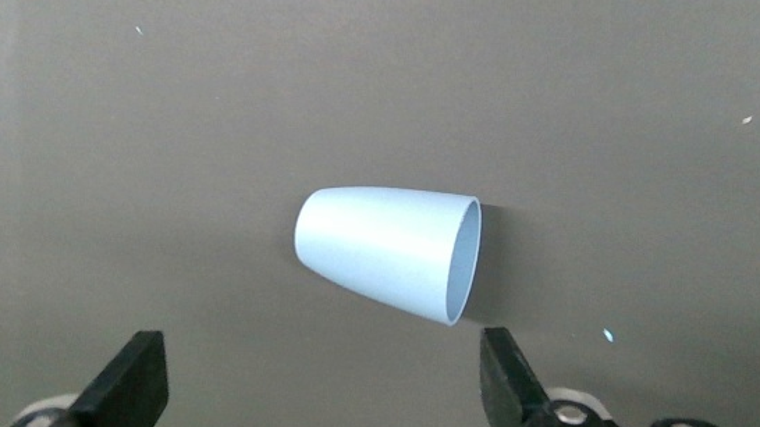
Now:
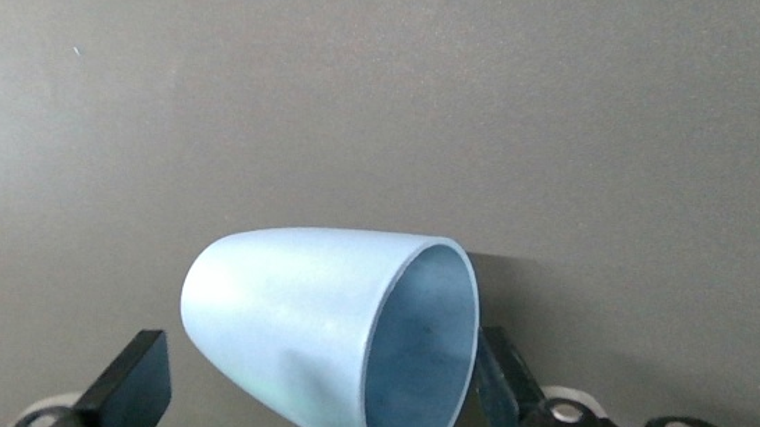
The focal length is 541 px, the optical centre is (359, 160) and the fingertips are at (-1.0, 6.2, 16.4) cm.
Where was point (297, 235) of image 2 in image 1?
[383, 193]
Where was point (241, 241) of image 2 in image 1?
[340, 194]
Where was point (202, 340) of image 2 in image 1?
[318, 265]
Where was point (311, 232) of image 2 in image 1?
[391, 191]
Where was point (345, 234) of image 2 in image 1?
[416, 194]
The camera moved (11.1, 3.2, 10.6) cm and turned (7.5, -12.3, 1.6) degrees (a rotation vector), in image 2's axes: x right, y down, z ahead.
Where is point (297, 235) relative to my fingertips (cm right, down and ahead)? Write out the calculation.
Same point in image 1: (383, 193)
Lens distortion: small
With the camera's turn undone = (383, 193) rotated by (-7.5, 12.3, -1.6) degrees = (506, 265)
Disparity in x = 506 - 297 = 209 px
Pixels from centre = 506 - 359 = 147 px
Depth = (focal length * move right - pixels from centre * move ahead) / disparity = (541 * 11.1 - 147 * 10.6) / 209 = (6005.1 - 1558.2) / 209 = 4446.9 / 209 = 21.3 cm
Right of the camera = (x - centre x) * depth / focal length = (297 - 359) * 21.3 / 541 = -2.4 cm
Down from the camera = (y - centre y) * depth / focal length = (235 - 160) * 21.3 / 541 = 3.0 cm
From the fingertips = (right, down, depth) - fingertips = (-2.4, 3.0, 21.3) - (-1.0, 6.2, 16.4) = (-1.4, -3.2, 4.9) cm
Is that point where the fingertips would close? no
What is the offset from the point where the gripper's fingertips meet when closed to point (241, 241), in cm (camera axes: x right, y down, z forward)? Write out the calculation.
Same point in image 1: (340, 194)
Lens distortion: small
With the camera's turn undone = (340, 194) rotated by (-7.5, 12.3, -1.6) degrees = (460, 266)
Disparity in x = 460 - 241 = 219 px
Pixels from centre = 460 - 359 = 101 px
Depth = (focal length * move right - pixels from centre * move ahead) / disparity = (541 * 11.1 - 101 * 10.6) / 219 = (6005.1 - 1070.6) / 219 = 4934.5 / 219 = 22.5 cm
Right of the camera = (x - centre x) * depth / focal length = (241 - 359) * 22.5 / 541 = -4.9 cm
Down from the camera = (y - centre y) * depth / focal length = (241 - 160) * 22.5 / 541 = 3.4 cm
From the fingertips = (right, down, depth) - fingertips = (-4.9, 3.4, 22.5) - (-1.0, 6.2, 16.4) = (-3.9, -2.8, 6.1) cm
Is that point where the fingertips would close? no
